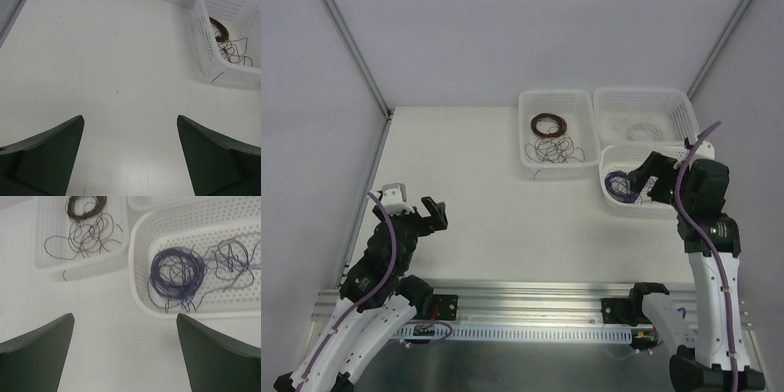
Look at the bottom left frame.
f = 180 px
The baskets at [135, 261] vs the surface at [3, 210]: is the first one nearer the camera? Answer yes or no.
Yes.
Need the farther of the surface at [33, 328] and the surface at [245, 203] from the camera.
surface at [33, 328]
What's the depth of the wound coil at [156, 273] in this frame (cm)? Number only.
43.9
the surface at [9, 337] further than 110 cm from cam
Answer yes or no.
No.
What distance separates the surface at [3, 281] from the camera (cm)? Number only.
61.8
Does the gap between the lens and the surface at [233, 329] exceed 20 cm? Answer yes or no.
Yes.
